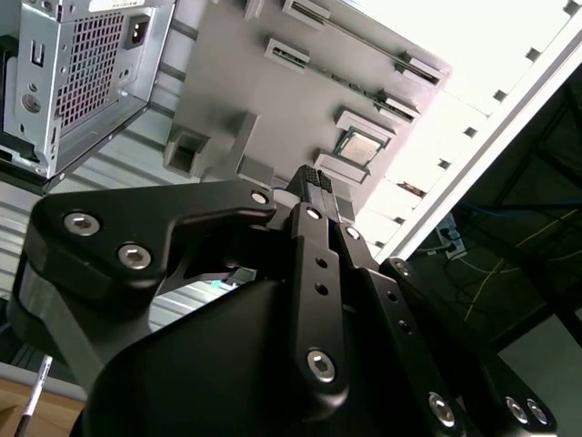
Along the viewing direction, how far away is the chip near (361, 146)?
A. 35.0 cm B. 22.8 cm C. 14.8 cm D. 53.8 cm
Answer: A.
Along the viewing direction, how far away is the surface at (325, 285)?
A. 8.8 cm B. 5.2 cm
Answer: A.
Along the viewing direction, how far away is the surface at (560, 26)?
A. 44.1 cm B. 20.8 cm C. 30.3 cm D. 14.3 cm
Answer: C.
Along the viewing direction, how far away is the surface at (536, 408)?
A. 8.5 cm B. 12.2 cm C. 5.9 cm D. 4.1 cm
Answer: A.
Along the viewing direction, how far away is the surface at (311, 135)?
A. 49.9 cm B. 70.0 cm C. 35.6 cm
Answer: C.
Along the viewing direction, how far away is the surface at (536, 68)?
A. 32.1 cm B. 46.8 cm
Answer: A.
